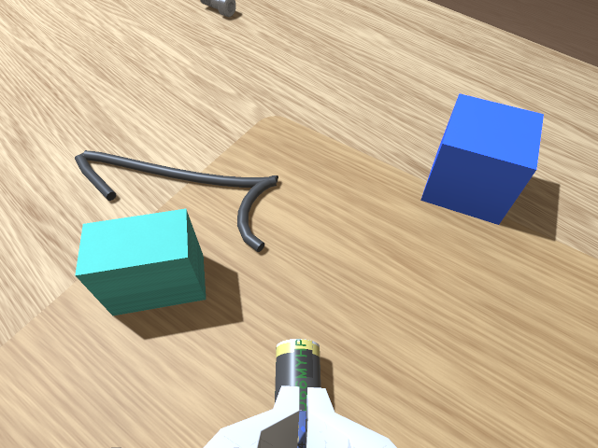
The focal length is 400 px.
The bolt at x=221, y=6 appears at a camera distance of 0.39 m.
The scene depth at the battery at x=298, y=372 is 0.18 m.
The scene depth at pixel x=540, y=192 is 0.27 m.
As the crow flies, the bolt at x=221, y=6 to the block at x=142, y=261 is 0.31 m.
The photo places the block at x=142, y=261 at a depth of 0.18 m.
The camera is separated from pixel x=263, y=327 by 0.21 m.
